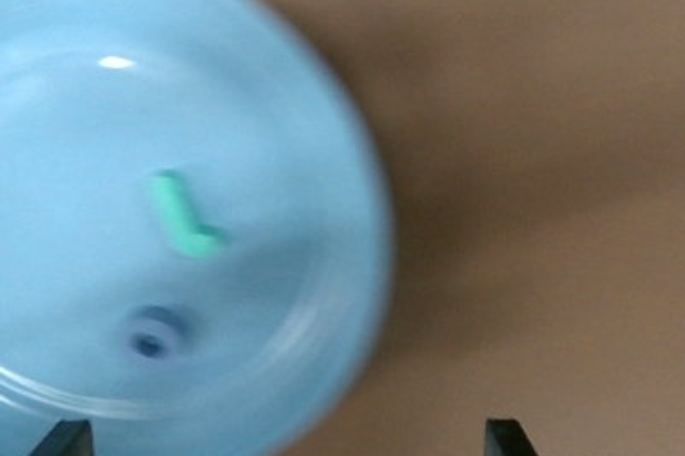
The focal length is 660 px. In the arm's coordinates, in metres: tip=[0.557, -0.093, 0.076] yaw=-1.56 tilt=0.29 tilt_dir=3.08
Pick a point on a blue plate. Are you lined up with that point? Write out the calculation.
Blue plate: pixel (82, 192)
Going straight down, the gripper lands at: (307, 289)
Offset right in the picture ≈ -0.076 m
Offset up in the picture ≈ 0.035 m
Picture right, in the arm's axes = (cos(yaw), sin(yaw)) = (cos(-1.56), sin(-1.56)) = (0.011, -1.000)
Picture up, in the arm's axes = (-sin(yaw), cos(yaw)) = (1.000, 0.011)
Move = offset right × picture right + offset up × picture up = -0.076 × (0.011, -1.000) + 0.035 × (1.000, 0.011) = (0.034, 0.076) m
Goal = tip + move = (0.557, -0.093) + (0.034, 0.076) = (0.591, -0.017) m
Distance to move = √(0.034² + 0.076²) = 0.083 m
Lined up (within 0.02 m)? 0.083 ≥ 0.02, so no
